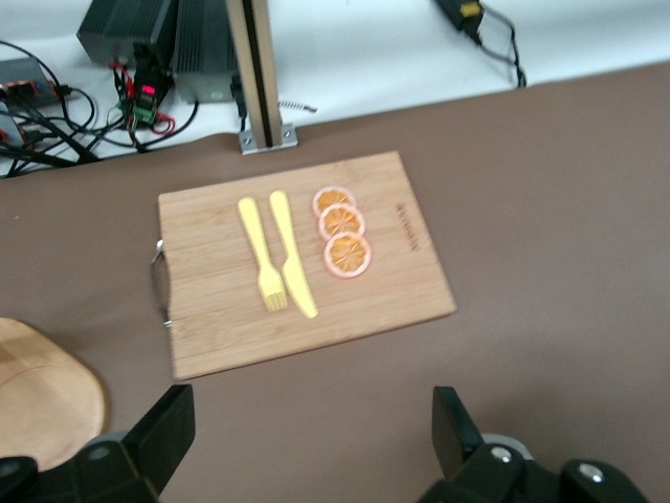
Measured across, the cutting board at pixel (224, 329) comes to 32.4 centimetres.
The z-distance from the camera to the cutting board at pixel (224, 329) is 46.3 centimetres.
